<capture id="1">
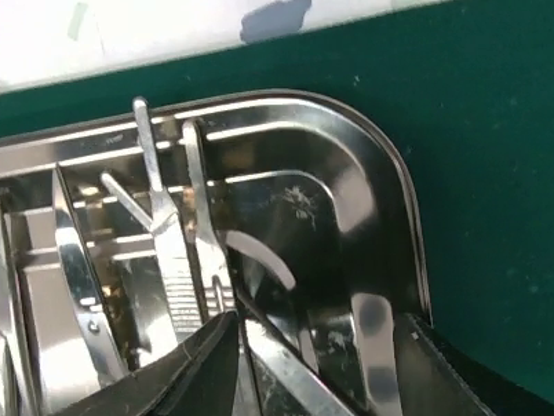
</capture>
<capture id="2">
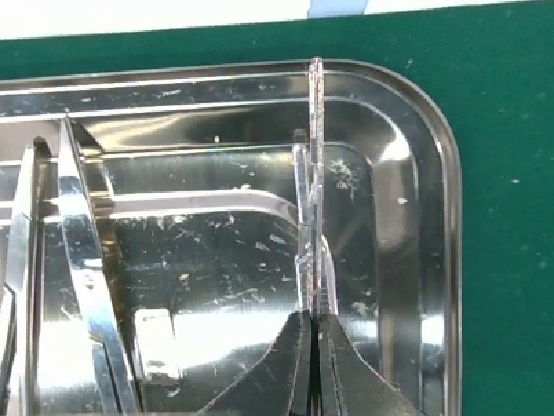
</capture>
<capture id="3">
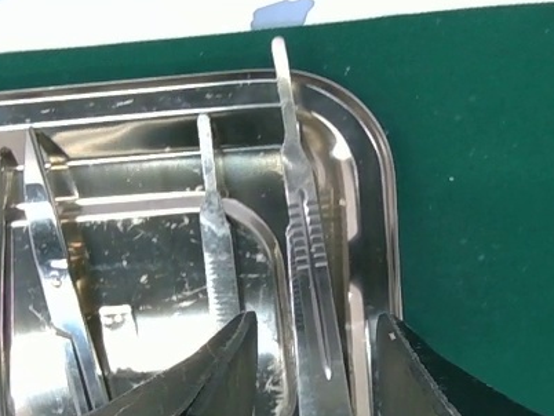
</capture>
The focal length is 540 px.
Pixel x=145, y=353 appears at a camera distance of 18.5 cm.
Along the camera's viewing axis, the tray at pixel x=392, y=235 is 16.8 cm out.
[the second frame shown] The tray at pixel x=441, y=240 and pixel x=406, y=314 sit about 2.6 cm from each other.
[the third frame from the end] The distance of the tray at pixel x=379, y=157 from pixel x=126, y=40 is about 7.5 cm.
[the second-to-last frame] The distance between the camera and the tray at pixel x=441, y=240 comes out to 15.8 cm.
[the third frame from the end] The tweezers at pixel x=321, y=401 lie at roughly 16.1 cm from the camera.
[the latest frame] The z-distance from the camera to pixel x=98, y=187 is 17.9 cm.
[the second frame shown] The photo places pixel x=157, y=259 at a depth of 17.1 cm.
